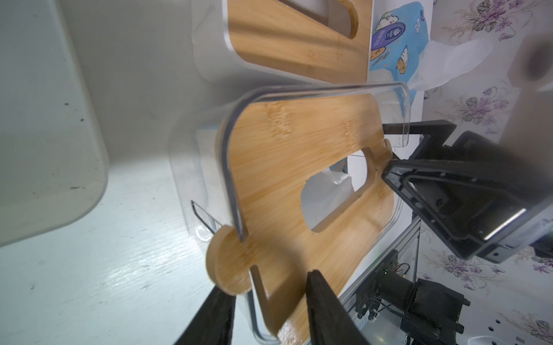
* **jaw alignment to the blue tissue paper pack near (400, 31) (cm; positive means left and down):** -18, -13
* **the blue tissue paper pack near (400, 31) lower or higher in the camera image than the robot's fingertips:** higher
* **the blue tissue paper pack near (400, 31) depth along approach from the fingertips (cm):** 26
